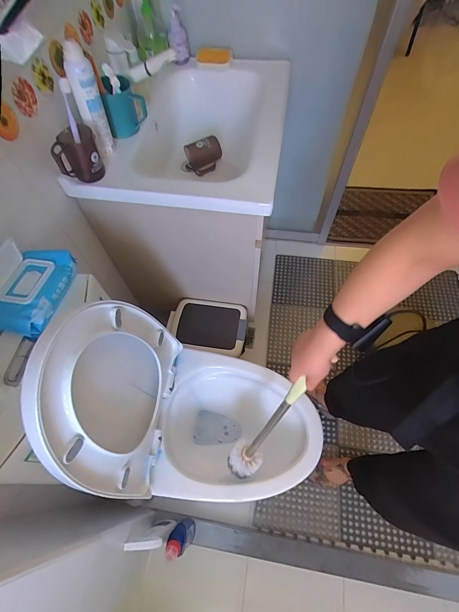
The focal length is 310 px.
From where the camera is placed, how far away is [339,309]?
16.97 inches

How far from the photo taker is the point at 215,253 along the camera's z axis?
87.1 centimetres

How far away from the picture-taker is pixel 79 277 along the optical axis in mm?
615

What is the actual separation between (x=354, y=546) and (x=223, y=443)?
0.56m

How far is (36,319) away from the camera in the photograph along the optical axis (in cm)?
53.7

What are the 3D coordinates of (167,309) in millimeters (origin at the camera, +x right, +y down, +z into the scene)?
(-238, 12, 1174)

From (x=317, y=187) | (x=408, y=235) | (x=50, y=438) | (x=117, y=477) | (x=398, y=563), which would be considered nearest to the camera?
(x=408, y=235)

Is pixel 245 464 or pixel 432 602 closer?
pixel 245 464

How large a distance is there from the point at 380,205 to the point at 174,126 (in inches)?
50.91

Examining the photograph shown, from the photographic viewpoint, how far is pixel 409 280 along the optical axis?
14.79 inches

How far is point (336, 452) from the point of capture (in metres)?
1.14

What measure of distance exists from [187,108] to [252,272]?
2.022 feet

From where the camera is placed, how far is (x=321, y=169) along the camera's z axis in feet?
4.81

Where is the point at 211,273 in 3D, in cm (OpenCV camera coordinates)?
(-5.6, -10.3, 96.7)

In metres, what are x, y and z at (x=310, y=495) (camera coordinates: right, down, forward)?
(0.286, 0.672, 1.086)

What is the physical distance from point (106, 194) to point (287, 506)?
1126mm

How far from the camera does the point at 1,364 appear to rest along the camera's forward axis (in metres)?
0.53

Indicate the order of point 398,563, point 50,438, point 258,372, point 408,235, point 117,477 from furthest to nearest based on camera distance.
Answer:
point 398,563 > point 258,372 > point 117,477 > point 50,438 > point 408,235

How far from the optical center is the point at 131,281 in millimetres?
1051

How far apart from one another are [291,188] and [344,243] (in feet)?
1.43

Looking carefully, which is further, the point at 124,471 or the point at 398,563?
the point at 398,563

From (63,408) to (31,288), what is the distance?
0.23 meters
